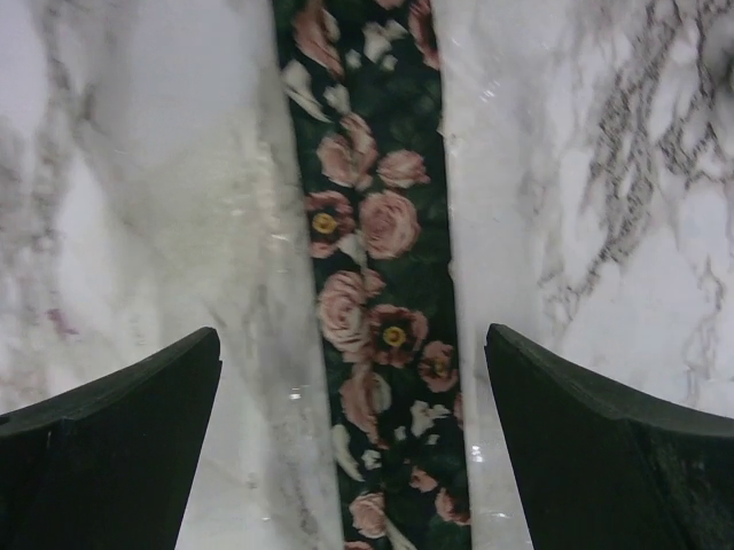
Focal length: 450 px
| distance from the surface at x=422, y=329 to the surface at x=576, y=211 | 3 inches |
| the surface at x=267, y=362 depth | 7 inches |
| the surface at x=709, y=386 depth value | 6 inches |
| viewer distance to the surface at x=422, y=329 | 6 inches |
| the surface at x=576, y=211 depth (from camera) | 6 inches |
